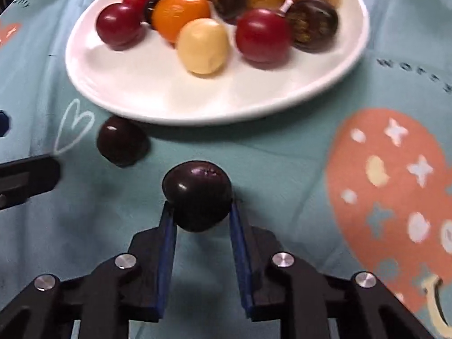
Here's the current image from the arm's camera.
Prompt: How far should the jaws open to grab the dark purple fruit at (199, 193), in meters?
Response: 0.026 meters

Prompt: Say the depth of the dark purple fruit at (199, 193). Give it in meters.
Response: 0.110 meters

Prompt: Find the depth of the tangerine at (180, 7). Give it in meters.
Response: 0.188 meters

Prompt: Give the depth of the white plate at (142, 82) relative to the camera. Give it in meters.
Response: 0.200 meters

